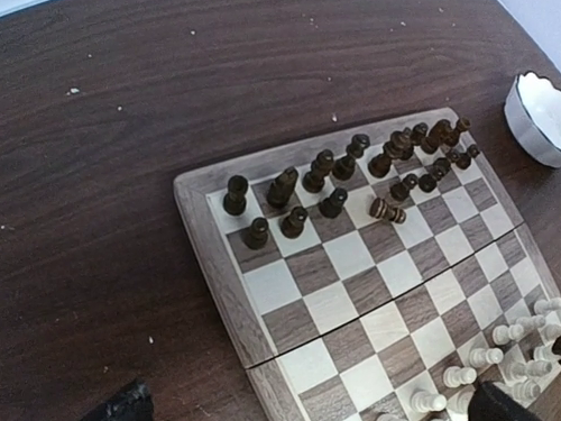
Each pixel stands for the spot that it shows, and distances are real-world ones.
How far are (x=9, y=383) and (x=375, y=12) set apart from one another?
558 millimetres

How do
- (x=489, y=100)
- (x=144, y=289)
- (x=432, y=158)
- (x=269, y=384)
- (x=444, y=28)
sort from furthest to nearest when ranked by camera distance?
(x=444, y=28) → (x=489, y=100) → (x=432, y=158) → (x=144, y=289) → (x=269, y=384)

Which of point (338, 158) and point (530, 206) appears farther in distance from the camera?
point (530, 206)

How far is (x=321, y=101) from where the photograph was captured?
0.357 meters

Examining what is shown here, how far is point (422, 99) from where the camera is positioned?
0.391 metres

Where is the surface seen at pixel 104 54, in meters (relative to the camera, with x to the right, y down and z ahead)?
(-0.181, -0.157, 0.335)

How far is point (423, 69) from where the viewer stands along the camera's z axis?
1.366 feet

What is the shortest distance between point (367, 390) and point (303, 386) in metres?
0.044

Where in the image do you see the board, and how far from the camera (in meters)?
(355,291), 0.255 meters

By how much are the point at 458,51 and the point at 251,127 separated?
13.21 inches

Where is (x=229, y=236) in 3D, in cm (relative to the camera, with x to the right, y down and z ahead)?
(-3.5, 1.8, 25.6)

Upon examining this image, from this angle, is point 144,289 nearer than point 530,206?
Yes

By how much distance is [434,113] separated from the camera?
0.349m

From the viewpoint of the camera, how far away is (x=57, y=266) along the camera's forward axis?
0.246 m

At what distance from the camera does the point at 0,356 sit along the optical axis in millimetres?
209

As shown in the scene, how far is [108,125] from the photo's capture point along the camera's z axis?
30.2 centimetres

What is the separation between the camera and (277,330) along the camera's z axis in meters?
0.235

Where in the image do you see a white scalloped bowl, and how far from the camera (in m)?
(548,117), 0.430 m

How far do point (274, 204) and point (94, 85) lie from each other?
21.2 centimetres
